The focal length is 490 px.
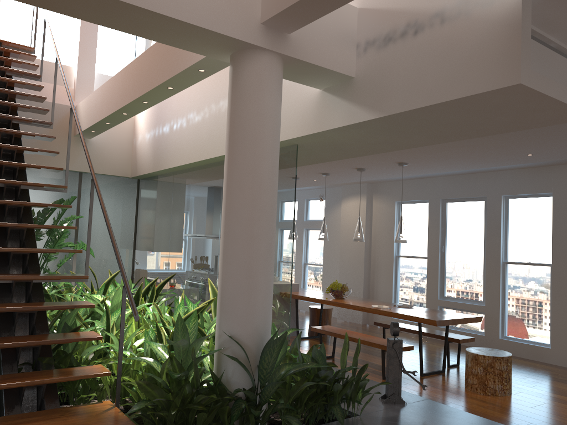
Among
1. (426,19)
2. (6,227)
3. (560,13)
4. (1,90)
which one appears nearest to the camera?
(560,13)

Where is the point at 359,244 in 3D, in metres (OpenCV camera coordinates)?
(1.48, 0.62, 9.52)

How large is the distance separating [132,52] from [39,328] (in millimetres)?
6271

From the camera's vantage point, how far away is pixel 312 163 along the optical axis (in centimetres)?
487

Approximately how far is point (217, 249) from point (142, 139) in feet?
7.76

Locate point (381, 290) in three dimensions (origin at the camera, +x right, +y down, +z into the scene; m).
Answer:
(1.82, 1.45, 9.16)

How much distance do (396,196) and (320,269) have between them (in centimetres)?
260

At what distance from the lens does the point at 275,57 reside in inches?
114

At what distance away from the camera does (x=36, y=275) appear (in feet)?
10.2

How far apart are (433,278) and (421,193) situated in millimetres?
1486

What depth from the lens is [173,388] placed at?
270cm

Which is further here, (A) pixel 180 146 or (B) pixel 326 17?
(A) pixel 180 146

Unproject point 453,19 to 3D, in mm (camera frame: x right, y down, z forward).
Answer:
(922, -1045, 2659)

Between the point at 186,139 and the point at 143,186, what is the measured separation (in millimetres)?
1651

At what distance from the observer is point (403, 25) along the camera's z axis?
294cm

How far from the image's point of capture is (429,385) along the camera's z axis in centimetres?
529

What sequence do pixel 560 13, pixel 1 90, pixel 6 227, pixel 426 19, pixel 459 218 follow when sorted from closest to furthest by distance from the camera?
pixel 560 13 < pixel 426 19 < pixel 6 227 < pixel 1 90 < pixel 459 218

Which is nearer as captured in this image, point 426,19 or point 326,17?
point 426,19

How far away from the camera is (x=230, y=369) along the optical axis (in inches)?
108

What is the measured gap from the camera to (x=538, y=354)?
6783 millimetres

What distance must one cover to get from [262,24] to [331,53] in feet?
1.76

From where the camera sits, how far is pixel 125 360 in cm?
318

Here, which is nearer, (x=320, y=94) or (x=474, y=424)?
(x=474, y=424)
